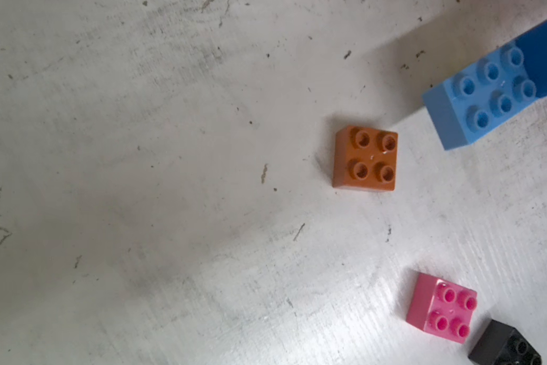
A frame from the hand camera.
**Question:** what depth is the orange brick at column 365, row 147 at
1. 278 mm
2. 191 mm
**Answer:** 2.

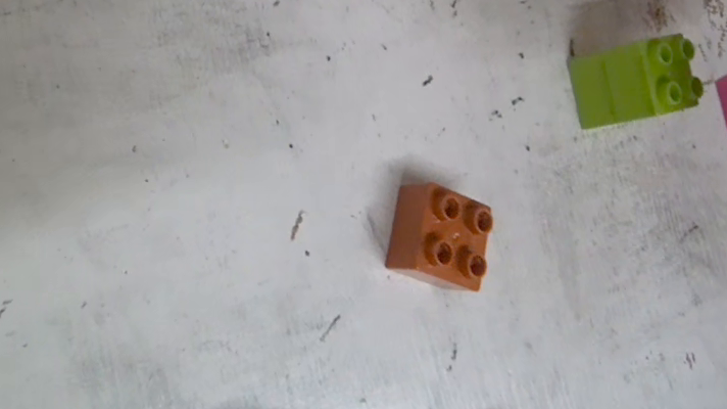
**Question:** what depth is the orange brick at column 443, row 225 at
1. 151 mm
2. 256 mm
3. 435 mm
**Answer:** 2.

